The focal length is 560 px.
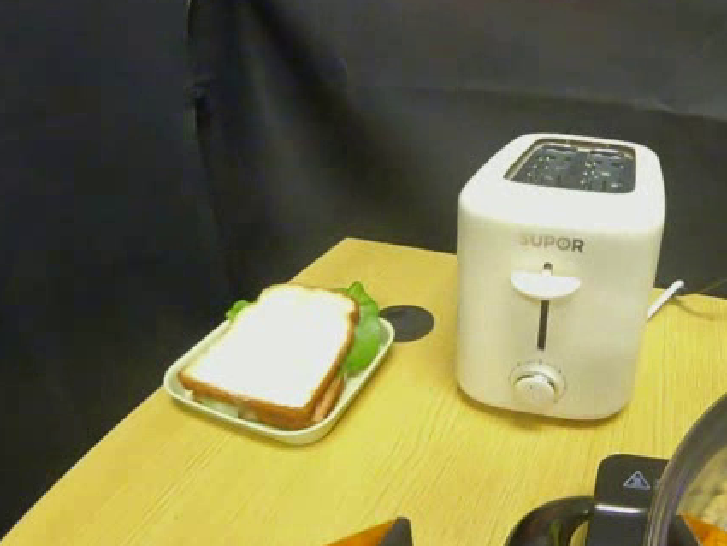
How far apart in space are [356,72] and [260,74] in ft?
0.417

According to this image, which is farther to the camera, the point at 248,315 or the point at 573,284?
the point at 248,315

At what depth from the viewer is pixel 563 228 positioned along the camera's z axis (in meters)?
0.257

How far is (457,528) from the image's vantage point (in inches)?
9.81

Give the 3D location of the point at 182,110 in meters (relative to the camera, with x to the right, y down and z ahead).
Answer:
(-0.245, -0.225, 0.644)

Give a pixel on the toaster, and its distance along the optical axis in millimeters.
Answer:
[556, 276], 267 millimeters

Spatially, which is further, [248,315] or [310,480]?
[248,315]

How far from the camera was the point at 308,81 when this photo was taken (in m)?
0.600

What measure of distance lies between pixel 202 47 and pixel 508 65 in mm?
391

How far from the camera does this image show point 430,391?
359 mm

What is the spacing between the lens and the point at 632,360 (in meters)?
0.285

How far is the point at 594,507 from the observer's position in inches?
8.04

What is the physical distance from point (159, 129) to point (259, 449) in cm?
48.3

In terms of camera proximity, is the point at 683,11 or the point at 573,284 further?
the point at 683,11

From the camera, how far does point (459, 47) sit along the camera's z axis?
0.522m

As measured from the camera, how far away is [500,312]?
0.958 feet

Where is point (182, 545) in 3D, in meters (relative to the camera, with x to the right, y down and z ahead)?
(-0.112, 0.157, 0.252)

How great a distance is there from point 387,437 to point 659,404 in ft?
0.602
